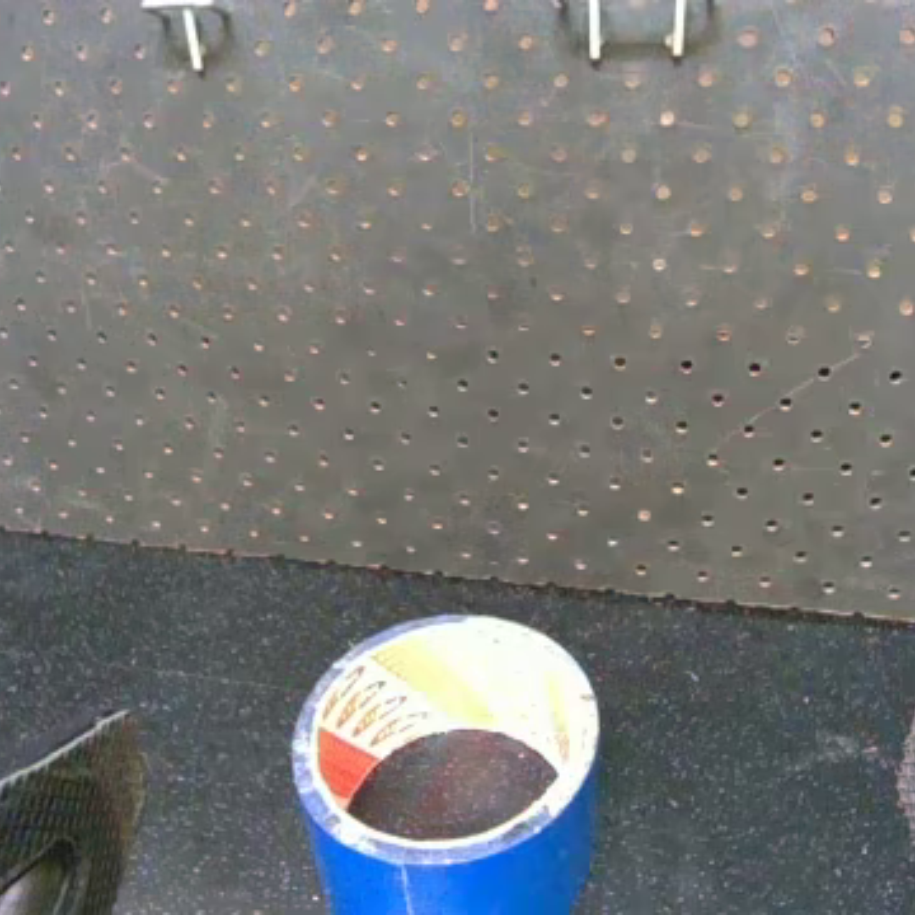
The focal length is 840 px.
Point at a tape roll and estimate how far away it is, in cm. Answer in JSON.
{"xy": [446, 723], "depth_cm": 30.1}
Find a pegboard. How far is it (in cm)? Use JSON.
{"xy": [819, 318], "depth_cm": 30.8}
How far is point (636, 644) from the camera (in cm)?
34.3
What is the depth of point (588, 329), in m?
0.33
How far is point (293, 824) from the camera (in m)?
0.27
